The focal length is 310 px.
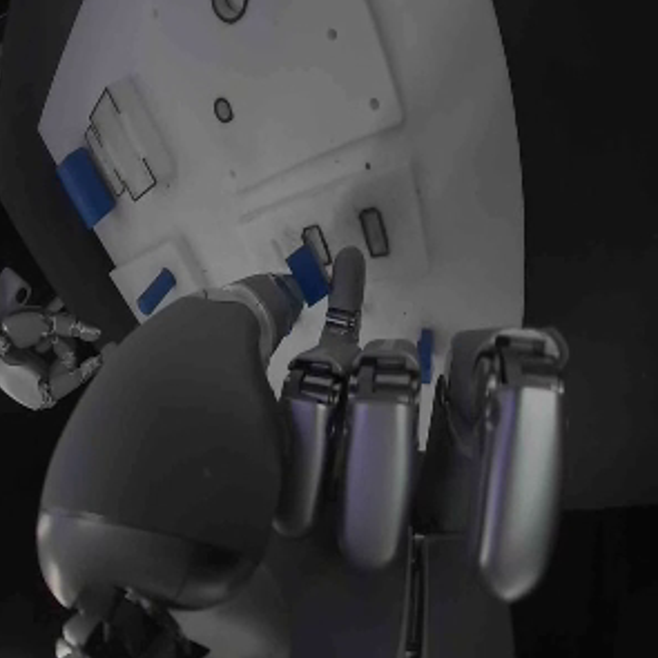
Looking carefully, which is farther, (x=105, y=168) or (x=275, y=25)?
(x=105, y=168)

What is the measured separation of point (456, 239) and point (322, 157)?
0.079 metres

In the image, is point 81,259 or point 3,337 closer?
point 3,337

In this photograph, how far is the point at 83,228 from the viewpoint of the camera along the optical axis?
0.276m

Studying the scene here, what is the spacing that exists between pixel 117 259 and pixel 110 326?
0.610ft

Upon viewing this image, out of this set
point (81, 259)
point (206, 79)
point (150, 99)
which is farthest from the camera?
point (81, 259)

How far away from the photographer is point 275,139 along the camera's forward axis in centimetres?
14.4

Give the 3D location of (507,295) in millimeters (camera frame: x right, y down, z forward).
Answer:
(103, -14, 160)

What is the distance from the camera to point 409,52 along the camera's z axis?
0.110 metres

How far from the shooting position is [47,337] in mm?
236

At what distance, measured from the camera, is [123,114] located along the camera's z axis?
14.5 cm

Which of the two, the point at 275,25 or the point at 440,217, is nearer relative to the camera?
the point at 275,25

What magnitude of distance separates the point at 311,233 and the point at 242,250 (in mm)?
64

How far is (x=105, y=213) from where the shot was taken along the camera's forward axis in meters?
0.209

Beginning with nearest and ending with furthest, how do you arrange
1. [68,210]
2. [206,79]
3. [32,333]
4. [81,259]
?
[206,79]
[32,333]
[68,210]
[81,259]

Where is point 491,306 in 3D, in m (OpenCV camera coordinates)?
(0.097, -0.009, 0.168)

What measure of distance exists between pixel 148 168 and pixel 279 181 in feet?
0.301

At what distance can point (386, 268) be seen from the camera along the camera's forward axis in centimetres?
16.9

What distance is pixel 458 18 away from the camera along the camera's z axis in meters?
0.096

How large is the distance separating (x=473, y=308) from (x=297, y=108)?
0.434 ft

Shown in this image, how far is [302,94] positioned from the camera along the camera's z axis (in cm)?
12.7

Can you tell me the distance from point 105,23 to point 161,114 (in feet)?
0.237

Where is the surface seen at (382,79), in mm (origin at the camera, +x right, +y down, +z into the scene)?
(27, -84, 113)
